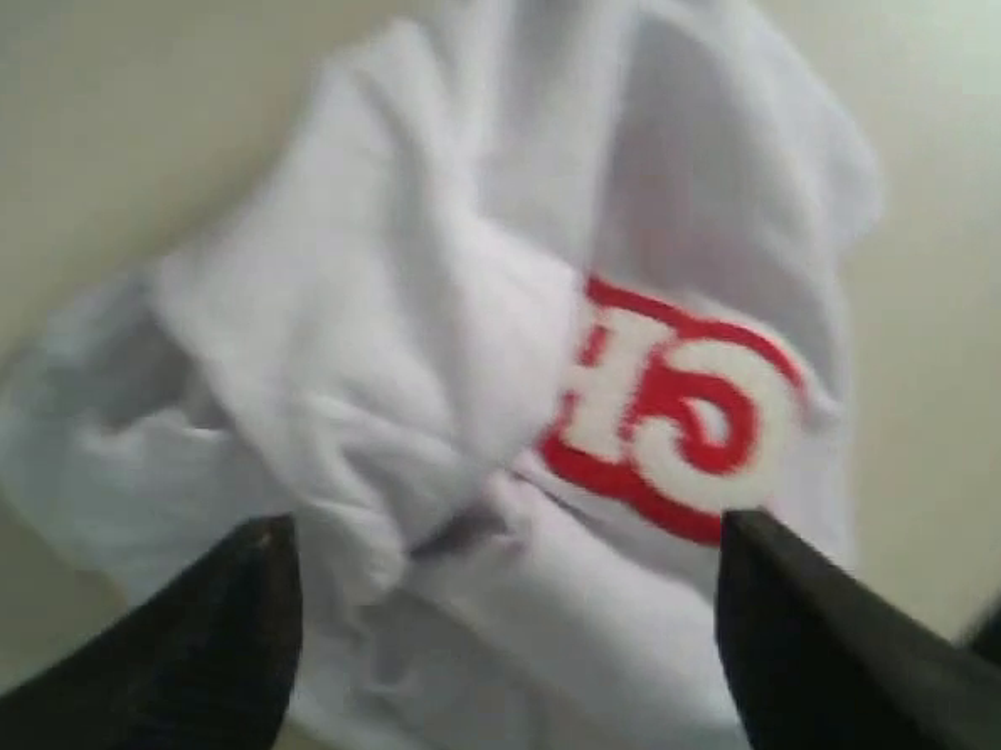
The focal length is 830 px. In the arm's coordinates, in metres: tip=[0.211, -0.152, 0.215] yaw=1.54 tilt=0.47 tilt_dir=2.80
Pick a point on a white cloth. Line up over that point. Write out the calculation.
White cloth: pixel (513, 330)
Spot straight below the gripper: (435, 492)
Offset right in the picture ≈ 0.025 m
Offset up in the picture ≈ 0.053 m
Picture right, in the arm's axes = (cos(yaw), sin(yaw)) = (cos(1.54), sin(1.54)) = (0.031, 1.000)
Picture up, in the arm's axes = (-sin(yaw), cos(yaw)) = (-1.000, 0.031)
Move = offset right * picture right + offset up * picture up = 0.025 * (0.031, 1.000) + 0.053 * (-1.000, 0.031) = (-0.052, 0.027) m
Goal = tip + move = (0.211, -0.152) + (-0.052, 0.027) = (0.159, -0.125) m
Distance to move = sqrt((-0.052)^2 + 0.027^2) = 0.059 m
Already lined up (within 0.02 m)? 0.059 >= 0.02, so no
